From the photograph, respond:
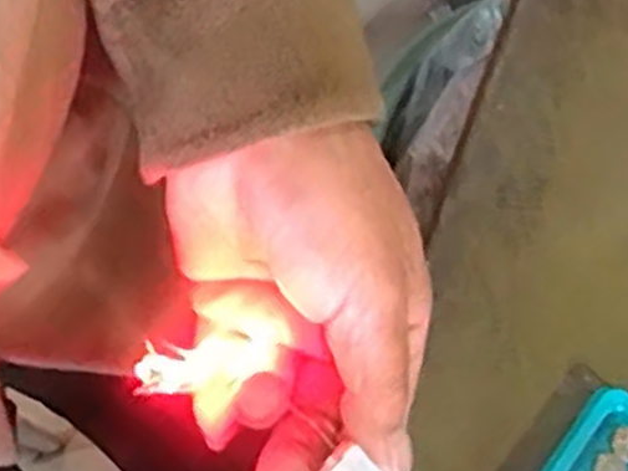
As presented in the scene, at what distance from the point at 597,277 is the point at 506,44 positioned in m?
0.094

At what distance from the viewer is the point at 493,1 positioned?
0.886m

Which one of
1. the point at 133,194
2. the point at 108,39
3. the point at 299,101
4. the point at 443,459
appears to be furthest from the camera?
the point at 133,194

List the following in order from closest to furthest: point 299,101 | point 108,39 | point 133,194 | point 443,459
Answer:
point 299,101 < point 108,39 < point 443,459 < point 133,194

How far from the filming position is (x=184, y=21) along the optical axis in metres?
0.260

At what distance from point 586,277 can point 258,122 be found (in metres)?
0.154

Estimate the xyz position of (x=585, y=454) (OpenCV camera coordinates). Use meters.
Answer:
(0.091, 0.074, 0.324)

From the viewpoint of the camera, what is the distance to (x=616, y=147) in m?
0.355

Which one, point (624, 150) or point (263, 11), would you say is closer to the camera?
point (263, 11)

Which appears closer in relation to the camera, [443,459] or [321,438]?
[321,438]

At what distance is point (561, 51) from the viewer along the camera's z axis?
36.0 centimetres

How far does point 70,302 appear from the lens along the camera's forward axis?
0.387 m

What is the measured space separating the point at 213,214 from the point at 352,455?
8.2 cm

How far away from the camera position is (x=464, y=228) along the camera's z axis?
13.67 inches

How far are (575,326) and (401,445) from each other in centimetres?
9.9

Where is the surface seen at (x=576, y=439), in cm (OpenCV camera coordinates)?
(8.9, 6.9, 32.5)

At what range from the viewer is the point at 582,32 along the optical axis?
0.362 meters

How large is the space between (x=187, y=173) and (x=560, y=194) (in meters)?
0.151

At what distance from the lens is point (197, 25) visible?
25.9cm

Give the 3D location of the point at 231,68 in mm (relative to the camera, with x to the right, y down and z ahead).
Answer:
(-23, -46, 256)

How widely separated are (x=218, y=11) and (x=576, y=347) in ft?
0.587

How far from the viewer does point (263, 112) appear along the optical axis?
25.1 cm

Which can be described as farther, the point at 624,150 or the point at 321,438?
the point at 624,150
